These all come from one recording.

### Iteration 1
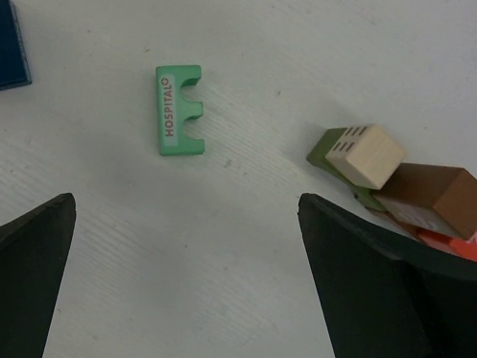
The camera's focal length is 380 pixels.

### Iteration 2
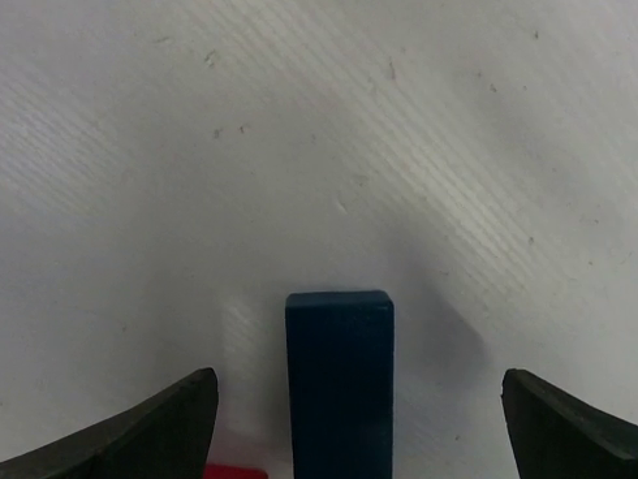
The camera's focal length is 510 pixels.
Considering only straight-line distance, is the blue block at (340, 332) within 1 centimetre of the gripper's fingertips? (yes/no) No.
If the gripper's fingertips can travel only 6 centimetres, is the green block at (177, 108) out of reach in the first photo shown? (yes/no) Yes.
